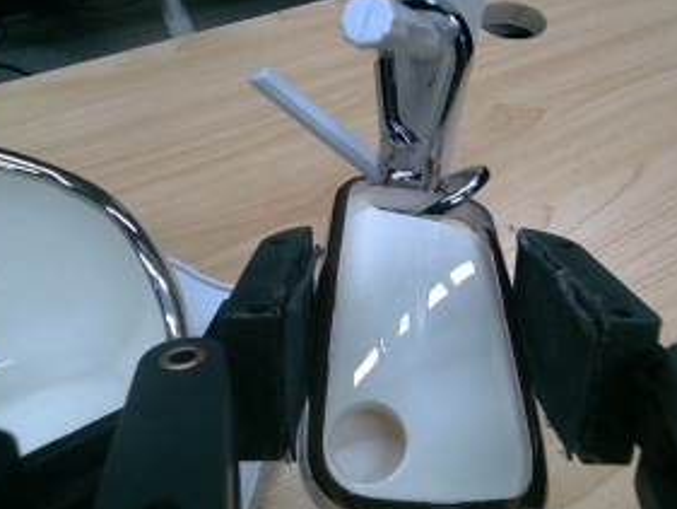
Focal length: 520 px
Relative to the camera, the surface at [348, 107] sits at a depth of 31 centimetres.
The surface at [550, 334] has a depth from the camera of 8 centimetres.
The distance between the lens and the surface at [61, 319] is 18 centimetres.
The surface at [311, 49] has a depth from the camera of 35 centimetres.
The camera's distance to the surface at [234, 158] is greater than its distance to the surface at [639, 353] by 22 centimetres.
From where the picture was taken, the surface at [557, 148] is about 28 centimetres away.
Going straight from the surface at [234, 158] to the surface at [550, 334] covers 23 centimetres.
